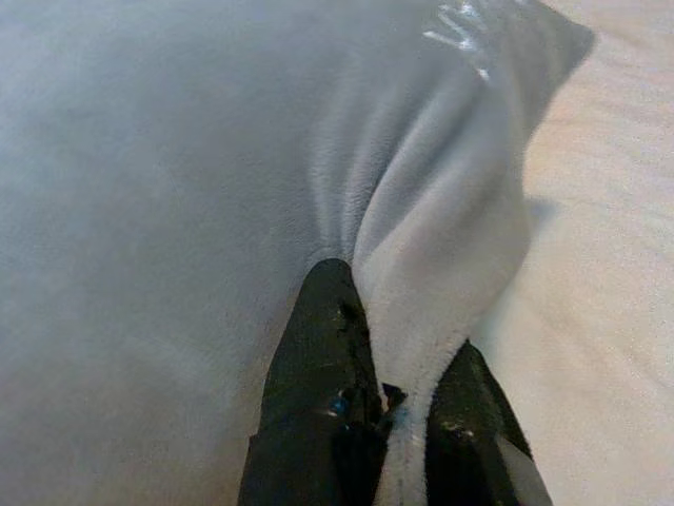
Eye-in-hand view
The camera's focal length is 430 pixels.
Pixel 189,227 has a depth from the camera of 9 cm.
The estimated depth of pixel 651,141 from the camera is 40 cm.
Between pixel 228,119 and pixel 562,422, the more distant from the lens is pixel 562,422.
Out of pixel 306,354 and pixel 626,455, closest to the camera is pixel 306,354.
